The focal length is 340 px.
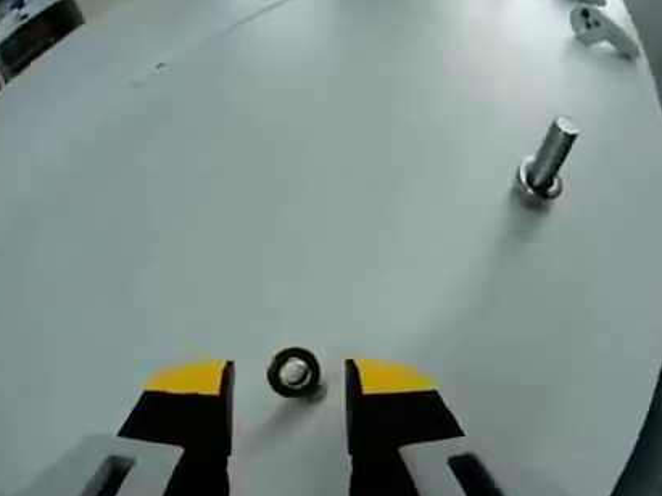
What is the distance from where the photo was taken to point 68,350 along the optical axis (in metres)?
0.185

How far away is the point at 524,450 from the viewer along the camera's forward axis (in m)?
0.143

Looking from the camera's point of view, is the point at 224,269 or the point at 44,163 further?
the point at 44,163

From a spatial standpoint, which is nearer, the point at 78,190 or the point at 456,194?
the point at 456,194

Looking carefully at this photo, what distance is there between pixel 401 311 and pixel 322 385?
0.197 ft

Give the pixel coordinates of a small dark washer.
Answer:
(295, 376)

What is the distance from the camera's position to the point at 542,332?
0.174 meters

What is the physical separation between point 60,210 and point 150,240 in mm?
132

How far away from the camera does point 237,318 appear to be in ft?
0.641

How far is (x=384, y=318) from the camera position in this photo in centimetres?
18.9

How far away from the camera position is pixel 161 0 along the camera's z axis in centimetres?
53.9

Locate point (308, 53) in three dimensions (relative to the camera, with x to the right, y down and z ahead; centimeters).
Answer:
(-2.0, -21.1, 32.9)

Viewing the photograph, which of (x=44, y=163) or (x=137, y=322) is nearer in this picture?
(x=137, y=322)

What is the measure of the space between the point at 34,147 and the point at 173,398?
1.491ft

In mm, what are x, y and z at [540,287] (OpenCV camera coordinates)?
(134, 28, 187)

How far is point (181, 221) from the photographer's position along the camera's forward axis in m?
0.232

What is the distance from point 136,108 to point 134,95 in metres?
0.035

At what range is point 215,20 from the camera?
41.5 centimetres

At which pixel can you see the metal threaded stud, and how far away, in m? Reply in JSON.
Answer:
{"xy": [548, 160], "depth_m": 0.179}

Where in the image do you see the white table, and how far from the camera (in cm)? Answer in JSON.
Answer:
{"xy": [281, 140], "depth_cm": 26.3}
